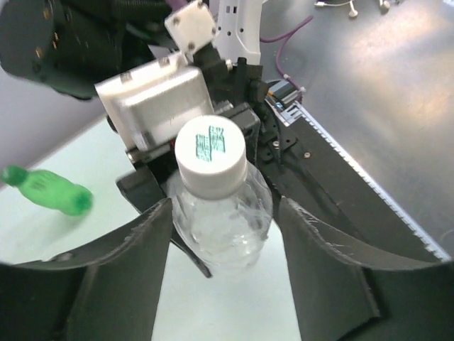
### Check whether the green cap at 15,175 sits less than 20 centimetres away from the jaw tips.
no

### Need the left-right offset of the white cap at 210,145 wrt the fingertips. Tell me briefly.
It's 0.6 centimetres to the left.

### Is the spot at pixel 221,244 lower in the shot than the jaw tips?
Yes.

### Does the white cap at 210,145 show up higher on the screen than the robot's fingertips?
Yes.

